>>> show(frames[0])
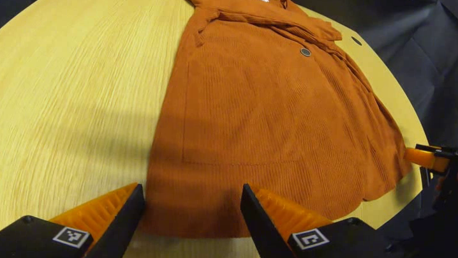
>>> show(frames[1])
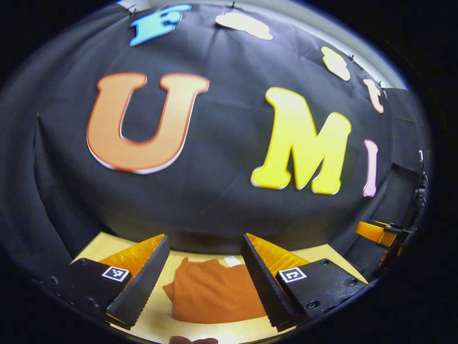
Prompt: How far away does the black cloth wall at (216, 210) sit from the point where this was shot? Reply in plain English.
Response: 40.1 cm.

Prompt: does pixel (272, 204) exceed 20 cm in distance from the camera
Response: Yes

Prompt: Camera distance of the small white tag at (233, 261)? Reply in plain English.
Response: 47.2 cm from the camera.

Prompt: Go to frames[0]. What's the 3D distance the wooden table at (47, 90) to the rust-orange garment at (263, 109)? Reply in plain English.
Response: Approximately 25.2 cm.

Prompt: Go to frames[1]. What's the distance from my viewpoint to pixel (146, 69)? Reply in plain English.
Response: That's 29.2 cm.

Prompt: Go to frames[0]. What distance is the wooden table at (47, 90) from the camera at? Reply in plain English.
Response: The depth is 15.3 cm.

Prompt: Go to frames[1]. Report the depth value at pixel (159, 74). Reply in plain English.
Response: 30.6 cm, roughly.

